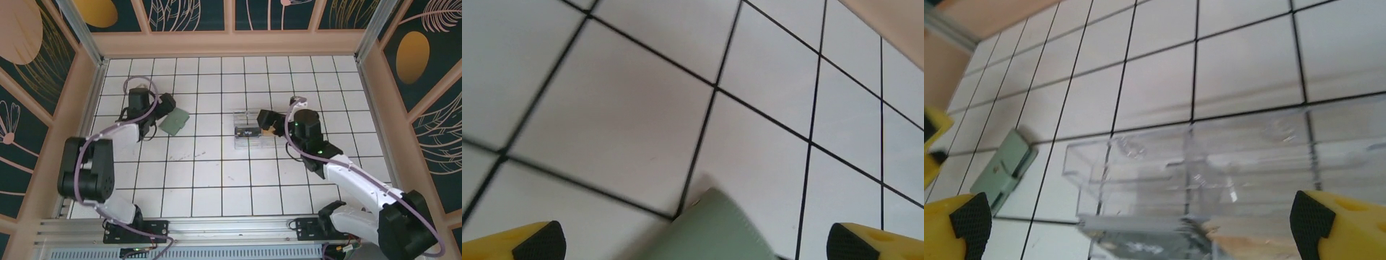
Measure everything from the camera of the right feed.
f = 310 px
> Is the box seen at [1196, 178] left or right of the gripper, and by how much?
right 5.2 centimetres
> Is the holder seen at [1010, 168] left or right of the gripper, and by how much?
left 16.2 centimetres
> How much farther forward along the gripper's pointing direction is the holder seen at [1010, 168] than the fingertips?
25.2 centimetres
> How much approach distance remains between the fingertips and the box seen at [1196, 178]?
14.1 centimetres
